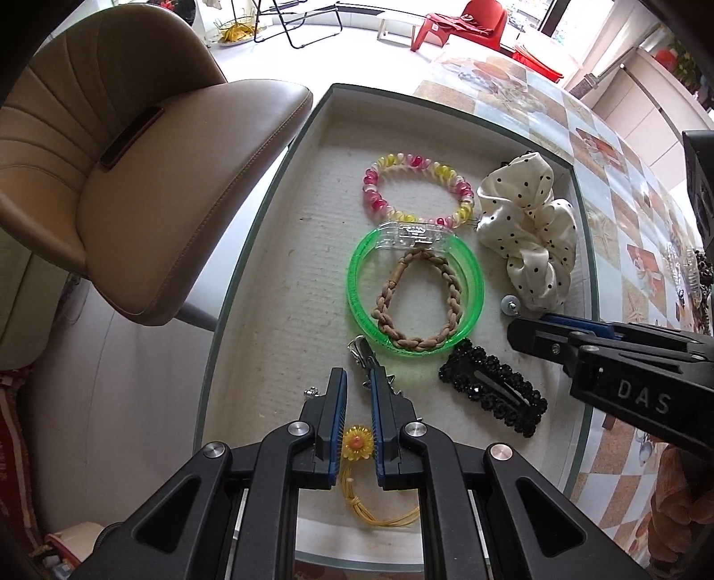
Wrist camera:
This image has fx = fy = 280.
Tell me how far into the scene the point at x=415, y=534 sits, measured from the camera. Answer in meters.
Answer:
approx. 0.121 meters
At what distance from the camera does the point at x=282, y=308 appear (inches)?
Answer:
approx. 5.8 inches
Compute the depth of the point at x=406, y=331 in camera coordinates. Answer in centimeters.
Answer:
approx. 14.8 centimeters
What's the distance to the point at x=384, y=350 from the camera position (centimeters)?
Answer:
approx. 14.6 centimeters
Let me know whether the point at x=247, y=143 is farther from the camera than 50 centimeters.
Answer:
no
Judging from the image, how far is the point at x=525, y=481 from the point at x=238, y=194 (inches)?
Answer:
approx. 16.0 inches
